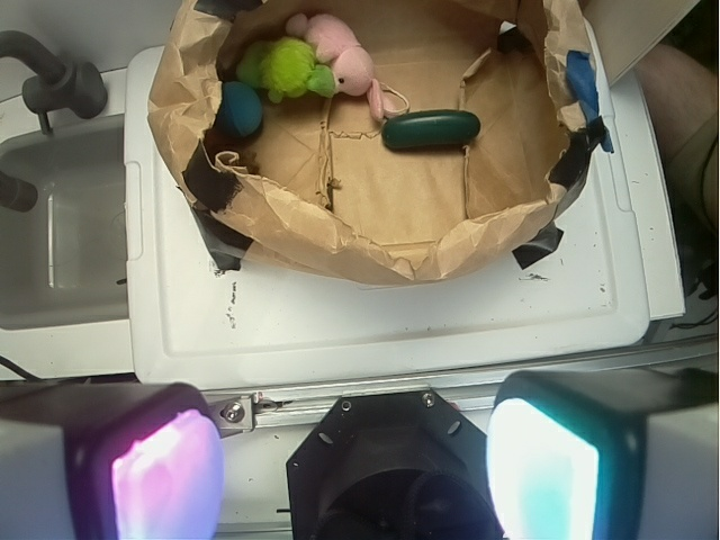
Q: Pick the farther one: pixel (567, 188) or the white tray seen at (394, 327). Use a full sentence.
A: Between pixel (567, 188) and the white tray seen at (394, 327), the greater distance from the camera belongs to the white tray seen at (394, 327).
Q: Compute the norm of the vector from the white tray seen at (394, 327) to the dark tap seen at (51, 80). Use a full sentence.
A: Taking depth into account, the white tray seen at (394, 327) and the dark tap seen at (51, 80) are 34.0 centimeters apart.
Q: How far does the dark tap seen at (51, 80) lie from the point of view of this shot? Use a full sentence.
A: The camera is separated from the dark tap seen at (51, 80) by 27.7 centimeters.
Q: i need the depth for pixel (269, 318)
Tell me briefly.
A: Pixel (269, 318) appears at a camera distance of 28.1 centimeters.
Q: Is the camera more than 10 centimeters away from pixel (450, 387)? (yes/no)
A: yes
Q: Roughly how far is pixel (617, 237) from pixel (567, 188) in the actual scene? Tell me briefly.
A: The straight-line distance between pixel (617, 237) and pixel (567, 188) is 14.0 centimeters.
